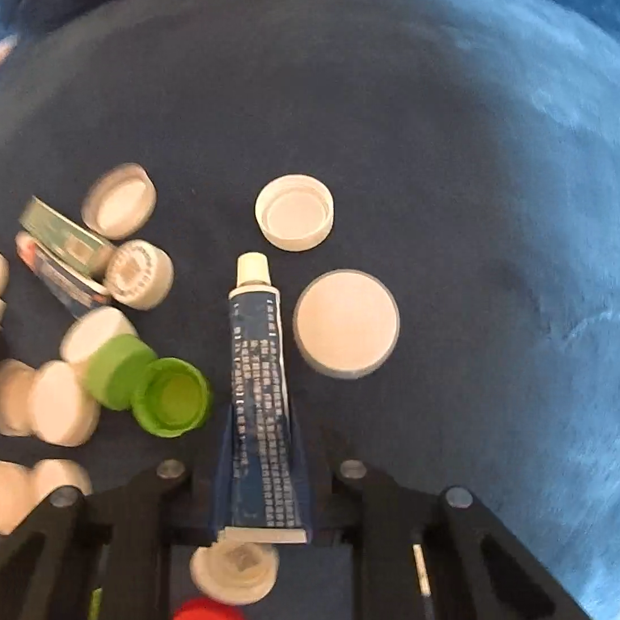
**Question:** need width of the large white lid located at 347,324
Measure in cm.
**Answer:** 4.2 cm

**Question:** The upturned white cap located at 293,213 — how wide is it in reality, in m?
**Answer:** 0.036 m

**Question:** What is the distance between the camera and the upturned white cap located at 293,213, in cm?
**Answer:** 15.3 cm

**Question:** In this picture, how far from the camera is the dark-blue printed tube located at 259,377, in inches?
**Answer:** 4.3 in

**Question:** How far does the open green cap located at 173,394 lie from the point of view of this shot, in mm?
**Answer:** 138 mm

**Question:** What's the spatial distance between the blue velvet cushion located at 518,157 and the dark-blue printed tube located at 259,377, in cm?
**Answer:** 18.3 cm

